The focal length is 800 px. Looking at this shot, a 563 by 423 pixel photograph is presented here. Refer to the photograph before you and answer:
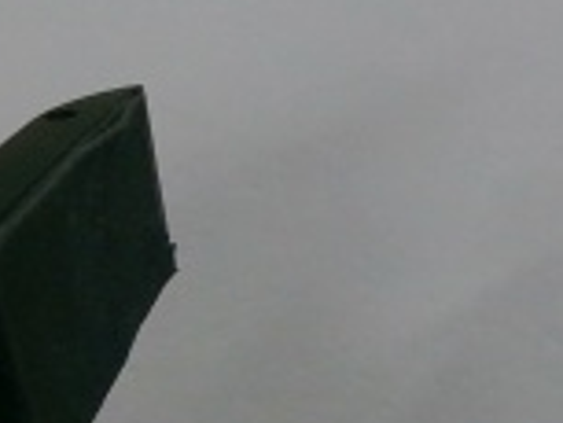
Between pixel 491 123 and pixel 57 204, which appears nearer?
pixel 57 204

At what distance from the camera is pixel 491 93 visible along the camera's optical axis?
0.638 ft

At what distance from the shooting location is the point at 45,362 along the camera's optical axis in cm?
8.1

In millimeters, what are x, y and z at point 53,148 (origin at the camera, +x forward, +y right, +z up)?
(89, -23, 7)

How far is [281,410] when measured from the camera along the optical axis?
0.511ft

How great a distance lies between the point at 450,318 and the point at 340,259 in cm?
2.7

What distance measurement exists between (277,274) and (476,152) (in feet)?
0.181

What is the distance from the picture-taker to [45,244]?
81mm

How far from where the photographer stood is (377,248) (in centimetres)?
17.3

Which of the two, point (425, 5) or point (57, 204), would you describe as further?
point (425, 5)

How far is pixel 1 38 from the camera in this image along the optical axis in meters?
0.220

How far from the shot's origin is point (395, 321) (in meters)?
0.163

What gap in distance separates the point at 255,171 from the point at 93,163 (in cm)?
9.9

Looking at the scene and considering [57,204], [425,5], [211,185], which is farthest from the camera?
[425,5]

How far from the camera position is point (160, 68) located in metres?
0.209

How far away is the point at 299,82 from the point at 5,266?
13.5 centimetres

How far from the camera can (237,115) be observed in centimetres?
19.8

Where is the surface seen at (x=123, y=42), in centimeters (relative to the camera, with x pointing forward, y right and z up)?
(21.5, -3.9, 4.3)

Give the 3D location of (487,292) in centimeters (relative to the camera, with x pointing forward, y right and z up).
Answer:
(16.5, 4.4, -1.7)

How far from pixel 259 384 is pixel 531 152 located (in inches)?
3.26

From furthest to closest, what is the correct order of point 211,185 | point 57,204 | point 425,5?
point 425,5 > point 211,185 > point 57,204

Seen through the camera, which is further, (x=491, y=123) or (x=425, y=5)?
(x=425, y=5)

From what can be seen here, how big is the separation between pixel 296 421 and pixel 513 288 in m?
0.053
